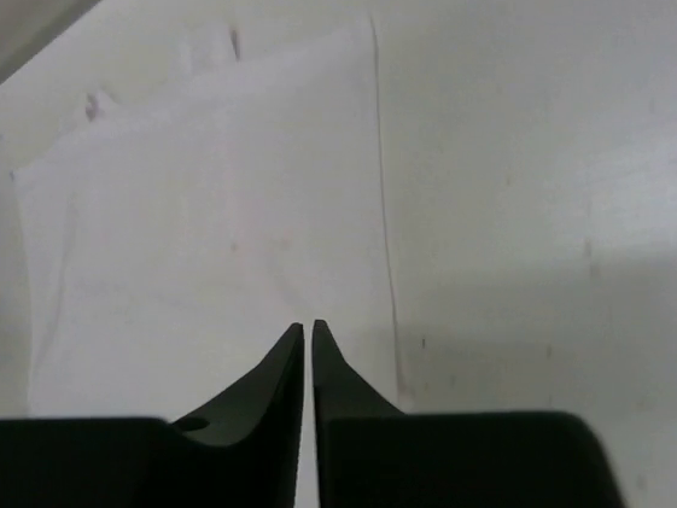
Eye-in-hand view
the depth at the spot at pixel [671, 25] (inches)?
6.6 inches
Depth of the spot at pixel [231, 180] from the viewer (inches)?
10.9 inches
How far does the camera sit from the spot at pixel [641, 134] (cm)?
17.2 centimetres
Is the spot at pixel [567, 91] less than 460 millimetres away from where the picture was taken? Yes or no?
Yes
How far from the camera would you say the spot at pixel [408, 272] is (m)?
0.219 metres
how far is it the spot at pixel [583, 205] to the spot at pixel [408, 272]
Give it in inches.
3.0 inches
